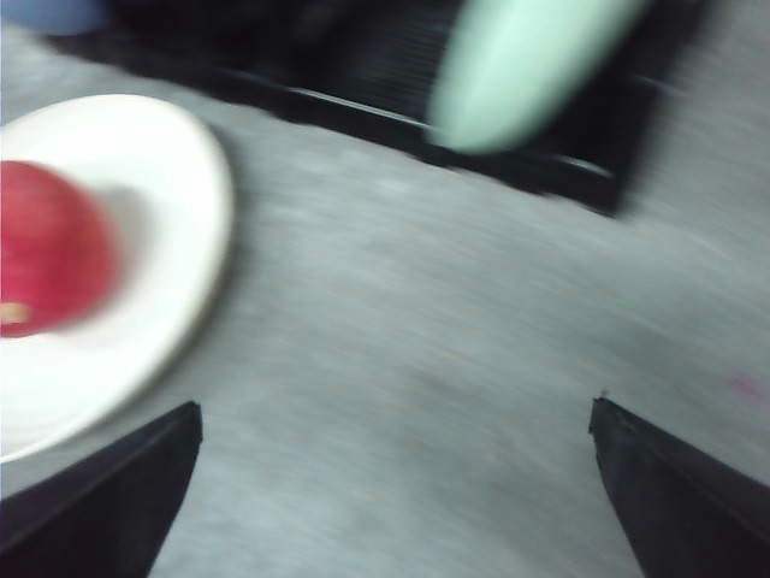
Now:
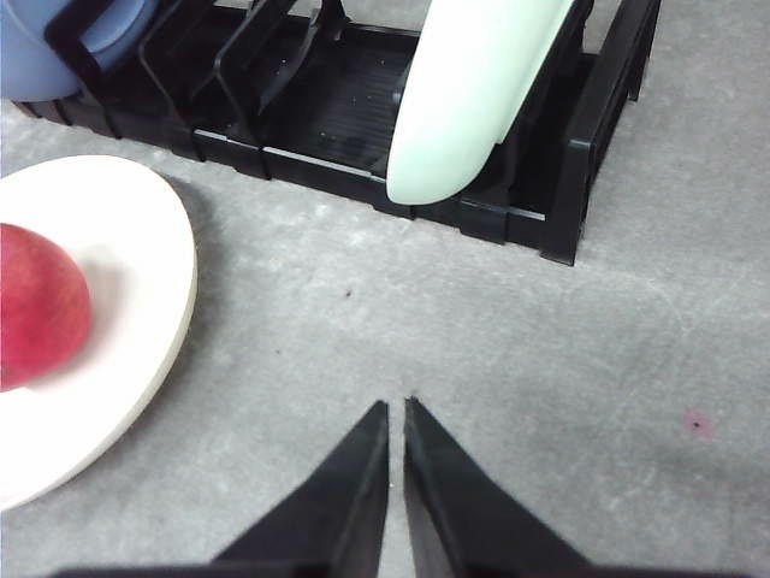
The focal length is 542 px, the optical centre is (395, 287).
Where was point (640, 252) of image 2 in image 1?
[691, 205]
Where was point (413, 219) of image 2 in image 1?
[452, 169]
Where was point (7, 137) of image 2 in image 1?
[29, 75]
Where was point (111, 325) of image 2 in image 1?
[138, 271]
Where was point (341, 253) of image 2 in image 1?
[372, 202]
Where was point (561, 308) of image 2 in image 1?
[601, 262]
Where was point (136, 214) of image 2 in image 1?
[162, 159]
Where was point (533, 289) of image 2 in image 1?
[575, 242]
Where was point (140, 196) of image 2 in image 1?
[165, 140]
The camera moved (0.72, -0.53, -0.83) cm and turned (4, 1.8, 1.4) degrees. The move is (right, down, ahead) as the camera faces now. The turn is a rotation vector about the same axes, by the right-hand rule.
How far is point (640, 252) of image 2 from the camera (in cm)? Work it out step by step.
Match in image 1: (691, 205)
Lens distortion: small
With the camera's turn undone = (691, 205) rotated by (-4, -1.8, -1.4) degrees = (665, 238)
Shift in x = 665 - 640 = 25 px
Pixels from centre = 665 - 395 = 270 px
Depth = (focal length * move right - pixels from centre * move ahead) / shift = (542 * 0.72 - 270 * (-0.83)) / 25 = (390.24 - (-224.1)) / 25 = 614.34 / 25 = 24.6 cm
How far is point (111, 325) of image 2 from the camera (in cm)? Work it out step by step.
Match in image 1: (138, 271)
Lens distortion: small
With the camera's turn undone = (138, 271) rotated by (-4, -1.8, -1.4) degrees = (117, 316)
Shift in y = 316 - 325 = -9 px, too small to triangulate
Estimated depth ~ 28.8 cm
